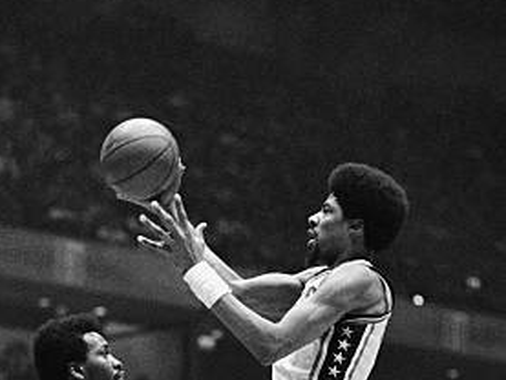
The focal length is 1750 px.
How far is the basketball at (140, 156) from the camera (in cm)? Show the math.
Edges: (140, 117), (140, 205)
Actual size ≈ 31.5 cm
Apparent size = 205 - 117 = 88 px
Depth = focal length * actual size / apparent size = 1750 * 31.5 / 88 = 626.4 cm
